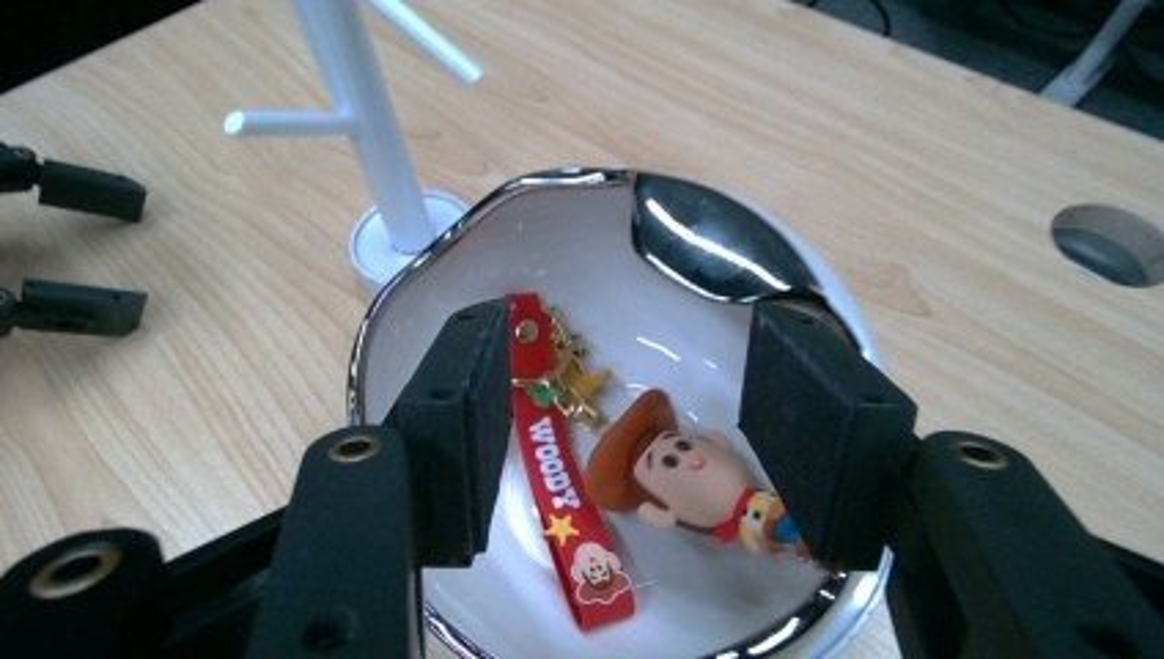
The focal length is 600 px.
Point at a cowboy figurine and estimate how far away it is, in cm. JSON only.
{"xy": [665, 473], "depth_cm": 16.5}
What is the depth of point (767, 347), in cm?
9.4
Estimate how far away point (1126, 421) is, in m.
0.223
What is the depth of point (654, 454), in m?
0.169
